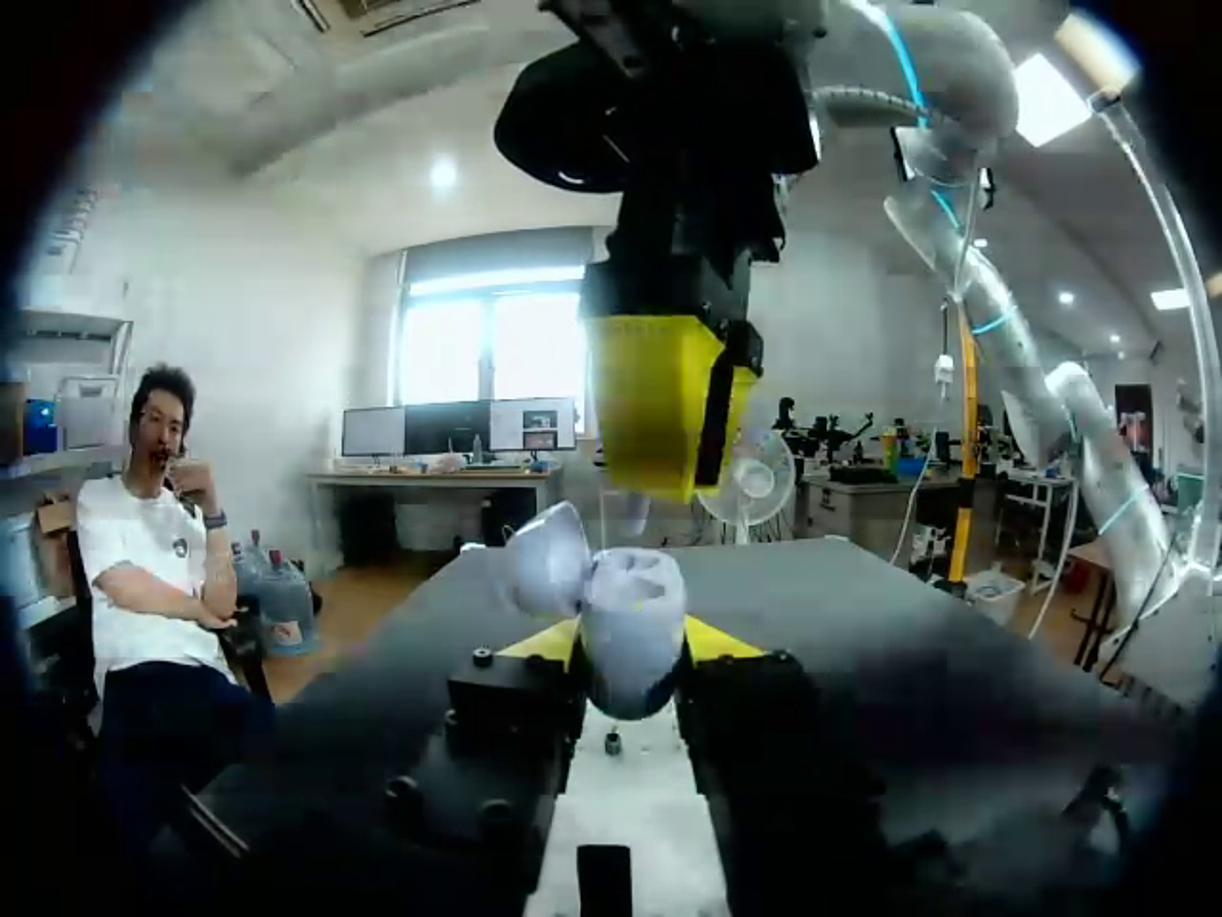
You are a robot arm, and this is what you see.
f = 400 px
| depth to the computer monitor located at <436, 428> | 95 inches. |
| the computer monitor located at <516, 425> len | 21 inches. |
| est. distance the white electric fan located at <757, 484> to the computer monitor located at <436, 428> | 83 inches. |
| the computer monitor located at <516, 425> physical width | 12 inches. |
